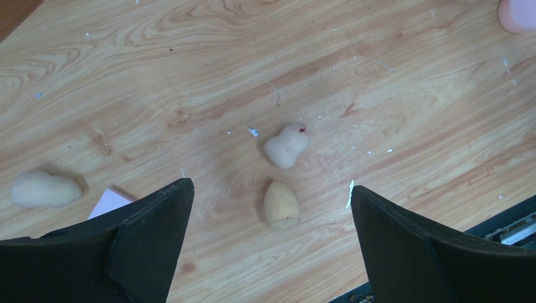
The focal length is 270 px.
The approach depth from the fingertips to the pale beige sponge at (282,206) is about 58 millimetres.
